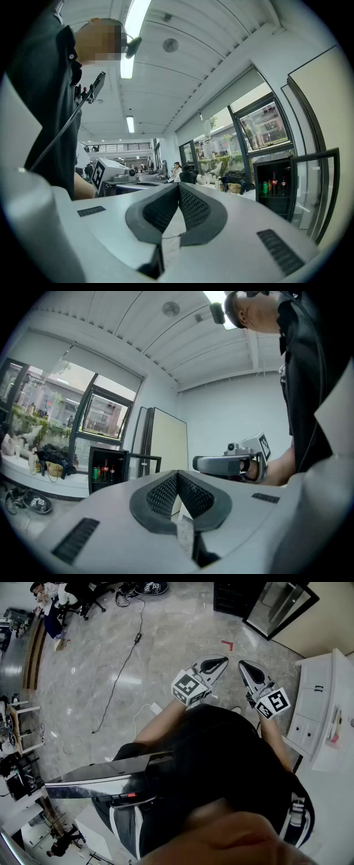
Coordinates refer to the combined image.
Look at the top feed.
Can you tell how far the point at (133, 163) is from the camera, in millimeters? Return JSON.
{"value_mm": 4625}

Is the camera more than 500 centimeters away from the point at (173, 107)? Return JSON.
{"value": false}

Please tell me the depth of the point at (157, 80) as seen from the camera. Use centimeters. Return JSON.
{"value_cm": 150.7}

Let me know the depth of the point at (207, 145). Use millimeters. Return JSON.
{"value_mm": 2367}

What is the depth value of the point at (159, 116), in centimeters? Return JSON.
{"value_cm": 293.6}

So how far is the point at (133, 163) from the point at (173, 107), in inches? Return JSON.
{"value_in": 159.9}

